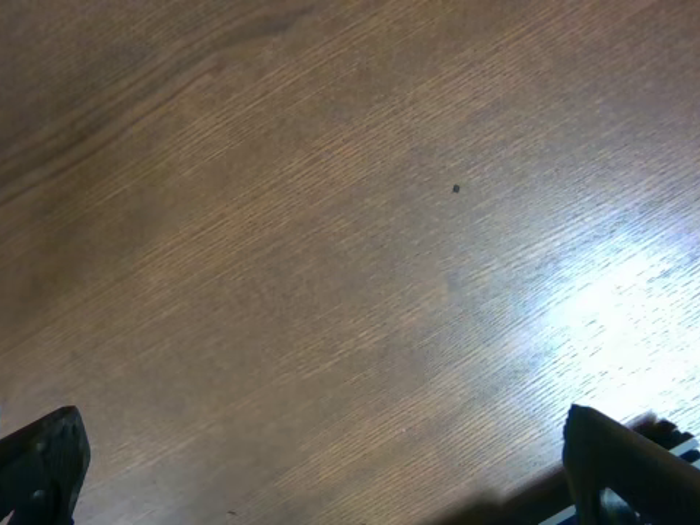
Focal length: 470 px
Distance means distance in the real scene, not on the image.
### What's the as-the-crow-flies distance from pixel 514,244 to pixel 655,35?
~5.6 inches

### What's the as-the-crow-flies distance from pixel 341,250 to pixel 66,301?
~6.7 inches

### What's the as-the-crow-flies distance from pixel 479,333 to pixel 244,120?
~7.4 inches

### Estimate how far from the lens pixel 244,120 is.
~10.7 inches

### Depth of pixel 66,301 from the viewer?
~10.8 inches

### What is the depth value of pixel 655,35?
~11.1 inches

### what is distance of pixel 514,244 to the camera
~11.3 inches

